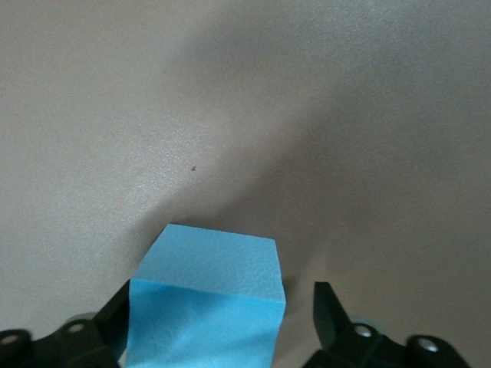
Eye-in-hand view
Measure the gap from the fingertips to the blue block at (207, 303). approximately 0.059 meters
